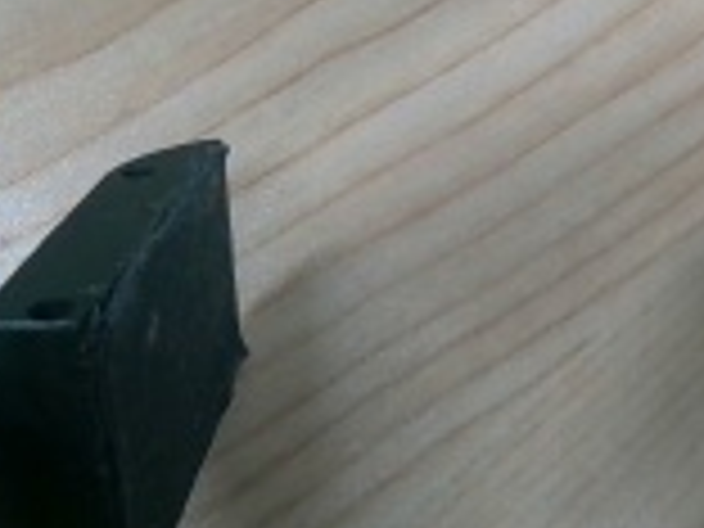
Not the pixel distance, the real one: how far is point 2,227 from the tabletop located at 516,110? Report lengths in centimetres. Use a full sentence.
The straight-line distance between point 2,227 and the tabletop located at 516,110 is 6.1 cm.
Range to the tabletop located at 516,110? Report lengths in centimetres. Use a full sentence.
The camera is separated from the tabletop located at 516,110 by 11.8 cm.
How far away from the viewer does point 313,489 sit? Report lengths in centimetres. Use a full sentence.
The z-distance from the camera to point 313,489 is 10.1 cm.
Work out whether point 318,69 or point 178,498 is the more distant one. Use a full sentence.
Of point 318,69 and point 178,498, the one farther from the camera is point 318,69.
